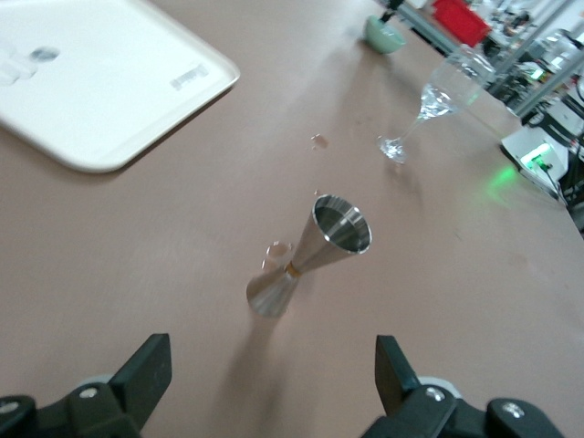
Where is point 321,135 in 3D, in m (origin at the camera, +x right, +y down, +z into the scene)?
(0.041, -0.135, 0.546)

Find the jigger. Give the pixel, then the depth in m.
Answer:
[315, 256], 0.241 m

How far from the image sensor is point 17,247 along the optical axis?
0.234m

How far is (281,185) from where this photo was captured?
420 mm

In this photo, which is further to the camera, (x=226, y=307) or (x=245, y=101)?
(x=245, y=101)

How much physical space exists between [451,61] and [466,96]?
2.28 inches

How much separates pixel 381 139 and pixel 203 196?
1.386ft

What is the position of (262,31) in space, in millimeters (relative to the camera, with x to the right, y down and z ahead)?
(-63, -371, 680)

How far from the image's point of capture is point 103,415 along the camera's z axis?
0.302ft

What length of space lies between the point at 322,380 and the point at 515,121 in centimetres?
163.8

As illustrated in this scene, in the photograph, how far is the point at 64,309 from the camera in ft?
0.740

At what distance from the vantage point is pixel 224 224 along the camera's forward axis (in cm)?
33.9

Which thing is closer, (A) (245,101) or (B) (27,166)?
(B) (27,166)

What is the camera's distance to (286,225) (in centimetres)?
38.2

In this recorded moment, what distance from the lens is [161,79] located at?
1.376ft

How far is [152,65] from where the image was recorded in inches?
16.88

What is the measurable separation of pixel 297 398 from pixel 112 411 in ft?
0.658

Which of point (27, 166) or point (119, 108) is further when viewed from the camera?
point (119, 108)
